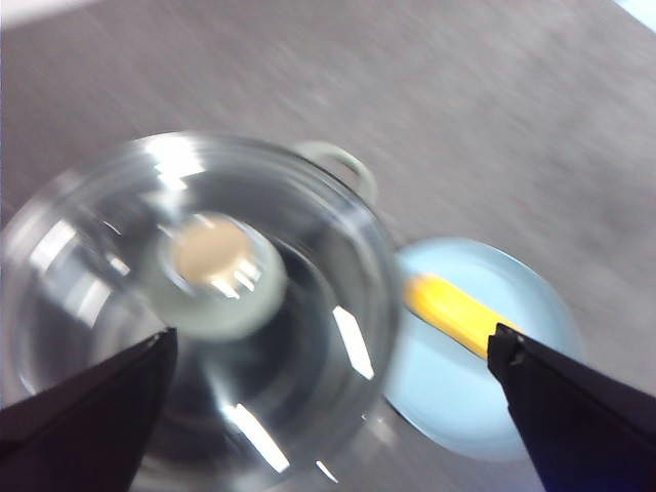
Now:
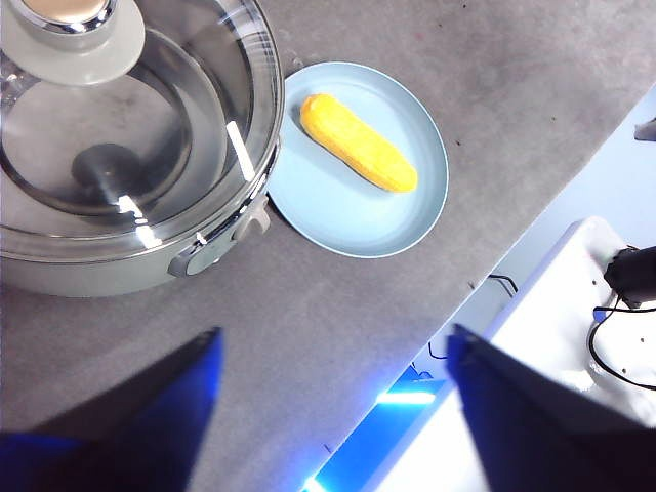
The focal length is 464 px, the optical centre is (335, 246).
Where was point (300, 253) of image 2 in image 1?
[419, 450]
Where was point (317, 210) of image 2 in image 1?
[433, 398]
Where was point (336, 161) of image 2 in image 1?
[449, 341]
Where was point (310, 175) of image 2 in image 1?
[423, 359]
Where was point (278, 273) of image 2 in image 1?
[396, 475]
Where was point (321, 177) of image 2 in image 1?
[435, 360]
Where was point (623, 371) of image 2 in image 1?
out of view
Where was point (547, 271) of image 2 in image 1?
out of view
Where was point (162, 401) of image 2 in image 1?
on the gripper
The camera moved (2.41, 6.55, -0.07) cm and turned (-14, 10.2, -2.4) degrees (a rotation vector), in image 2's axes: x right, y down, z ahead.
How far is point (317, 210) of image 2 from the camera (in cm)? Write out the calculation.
In image 1: (433, 398)
Lens distortion: small
Without the rotation = (433, 398) rotated by (14, -10.2, 2.4) degrees = (342, 280)
Shift in y = 280 - 210 = 70 px
Pixels from centre = 280 - 246 = 34 px
Depth = (focal length * move down - pixels from centre * move ahead) / shift = (464 * 6.55 - 34 * (-0.07)) / 70 = (3039.2 - (-2.38)) / 70 = 3041.58 / 70 = 43.5 cm
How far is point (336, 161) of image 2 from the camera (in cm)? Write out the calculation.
In image 1: (449, 341)
Lens distortion: small
Without the rotation = (449, 341) rotated by (14, -10.2, 2.4) degrees = (361, 228)
Shift in y = 228 - 161 = 67 px
Pixels from centre = 228 - 246 = -18 px
Depth = (focal length * move down - pixels from centre * move ahead) / shift = (464 * 6.55 - (-18) * (-0.07)) / 67 = (3039.2 - 1.26) / 67 = 3037.94 / 67 = 45.3 cm
